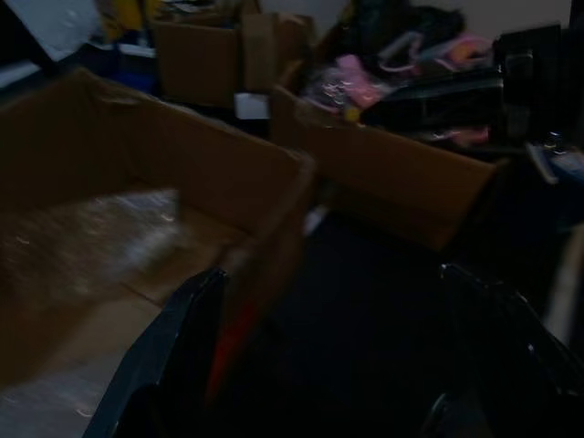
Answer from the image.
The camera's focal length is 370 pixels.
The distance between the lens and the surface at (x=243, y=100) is 110.4 cm.
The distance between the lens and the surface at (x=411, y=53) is 86.5 cm.
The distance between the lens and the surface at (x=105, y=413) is 6.3 cm.
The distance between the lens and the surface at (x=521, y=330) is 7.7 cm.
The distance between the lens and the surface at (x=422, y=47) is 86.5 cm.
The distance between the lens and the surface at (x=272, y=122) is 91.8 cm.
